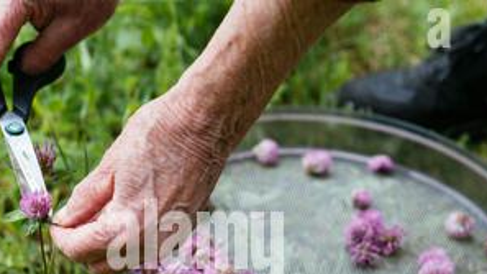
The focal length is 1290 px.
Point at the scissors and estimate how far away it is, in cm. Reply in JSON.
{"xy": [15, 115], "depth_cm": 101.1}
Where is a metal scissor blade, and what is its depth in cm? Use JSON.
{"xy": [22, 153], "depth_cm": 98.3}
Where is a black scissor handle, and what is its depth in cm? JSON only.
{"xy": [30, 81], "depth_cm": 105.3}
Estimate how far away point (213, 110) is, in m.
0.936
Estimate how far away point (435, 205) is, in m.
1.270
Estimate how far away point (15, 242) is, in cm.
120.2
